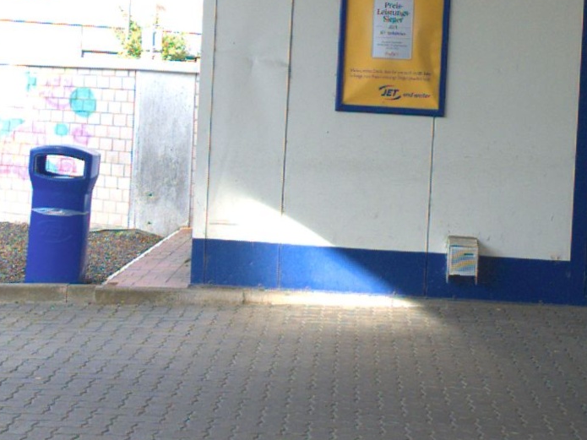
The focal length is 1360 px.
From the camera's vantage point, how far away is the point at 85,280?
31.3 feet

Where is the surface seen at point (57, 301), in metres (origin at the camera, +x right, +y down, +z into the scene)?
(-1.60, 0.52, 9.33)

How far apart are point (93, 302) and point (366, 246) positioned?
1.87 metres

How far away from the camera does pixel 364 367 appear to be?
7.39 m

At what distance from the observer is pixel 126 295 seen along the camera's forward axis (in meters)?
9.23

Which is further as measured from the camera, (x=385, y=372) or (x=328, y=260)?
(x=328, y=260)

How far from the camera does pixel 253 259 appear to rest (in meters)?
9.32

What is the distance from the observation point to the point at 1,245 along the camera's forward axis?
12277 mm

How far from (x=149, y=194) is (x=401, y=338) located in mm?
6450

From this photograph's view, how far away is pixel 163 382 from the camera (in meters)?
6.99

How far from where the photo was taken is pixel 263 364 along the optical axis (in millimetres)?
7431

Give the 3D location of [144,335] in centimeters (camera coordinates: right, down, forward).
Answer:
(-89, 65, 823)

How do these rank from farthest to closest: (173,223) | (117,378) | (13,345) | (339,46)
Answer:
1. (173,223)
2. (339,46)
3. (13,345)
4. (117,378)

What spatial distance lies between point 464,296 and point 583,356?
1.67m

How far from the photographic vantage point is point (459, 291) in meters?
9.27

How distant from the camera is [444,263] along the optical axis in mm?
9310

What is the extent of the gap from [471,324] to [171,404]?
8.78 feet

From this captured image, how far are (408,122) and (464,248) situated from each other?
898mm

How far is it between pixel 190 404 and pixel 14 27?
3421 centimetres

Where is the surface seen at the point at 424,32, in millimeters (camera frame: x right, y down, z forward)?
(883, -1202, 9116)

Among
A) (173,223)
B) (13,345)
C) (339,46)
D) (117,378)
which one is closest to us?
(117,378)

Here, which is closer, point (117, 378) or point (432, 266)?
point (117, 378)

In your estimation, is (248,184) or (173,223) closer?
(248,184)
